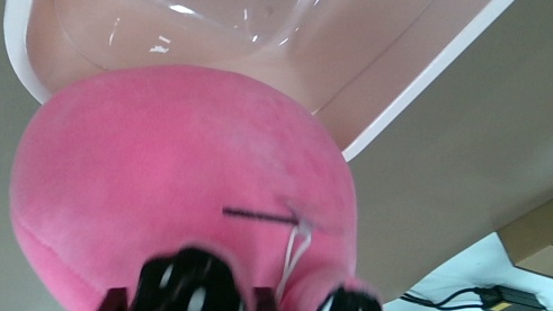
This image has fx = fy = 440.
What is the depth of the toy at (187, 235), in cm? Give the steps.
Real size ≈ 14.5 cm
Endpoints: (56, 295), (346, 164)
Size in pixels = √((346 − 56)² + (295 − 164)²) = 318 px
Distance = focal length × real size / size in pixels = 440 × 14.5 / 318 = 20.1 cm
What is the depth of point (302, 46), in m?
0.396
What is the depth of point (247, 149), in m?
0.198
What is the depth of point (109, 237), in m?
0.175
